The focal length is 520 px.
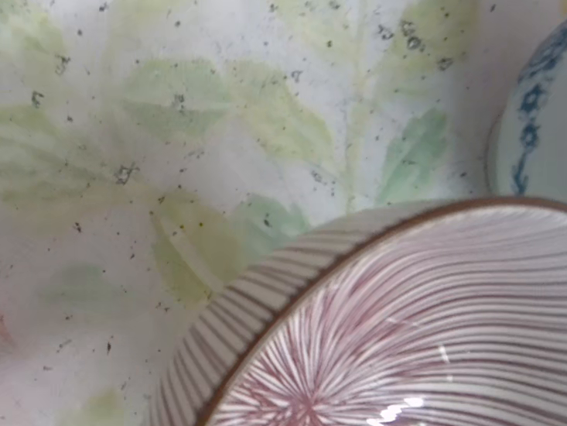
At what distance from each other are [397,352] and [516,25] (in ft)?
0.49

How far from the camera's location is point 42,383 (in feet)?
0.45

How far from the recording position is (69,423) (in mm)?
143

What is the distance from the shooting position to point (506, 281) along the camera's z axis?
11.8cm

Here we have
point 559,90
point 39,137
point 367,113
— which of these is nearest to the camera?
point 39,137

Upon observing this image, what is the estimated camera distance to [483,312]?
126mm

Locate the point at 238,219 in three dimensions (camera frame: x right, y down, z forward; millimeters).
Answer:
(-16, 2, 169)

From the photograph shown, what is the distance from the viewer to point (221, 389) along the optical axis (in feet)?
0.23

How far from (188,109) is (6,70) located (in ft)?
0.18

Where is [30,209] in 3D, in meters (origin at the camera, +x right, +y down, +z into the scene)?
(-0.070, -0.001, 0.132)

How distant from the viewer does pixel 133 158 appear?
0.15m

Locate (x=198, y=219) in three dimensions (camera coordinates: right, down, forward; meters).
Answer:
(-0.028, 0.002, 0.161)

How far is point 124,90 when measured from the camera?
0.14 metres

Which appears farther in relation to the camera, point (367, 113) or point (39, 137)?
point (367, 113)

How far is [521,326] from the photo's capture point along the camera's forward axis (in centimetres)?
12.6

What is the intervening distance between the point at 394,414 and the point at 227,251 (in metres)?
0.06

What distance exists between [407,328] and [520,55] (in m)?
0.14

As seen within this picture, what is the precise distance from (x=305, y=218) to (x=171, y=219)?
48 mm

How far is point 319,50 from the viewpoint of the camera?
0.592ft

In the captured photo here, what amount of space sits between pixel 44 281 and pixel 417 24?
153mm

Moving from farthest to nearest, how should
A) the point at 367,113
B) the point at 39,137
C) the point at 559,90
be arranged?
the point at 367,113, the point at 559,90, the point at 39,137

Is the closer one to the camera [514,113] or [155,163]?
[155,163]
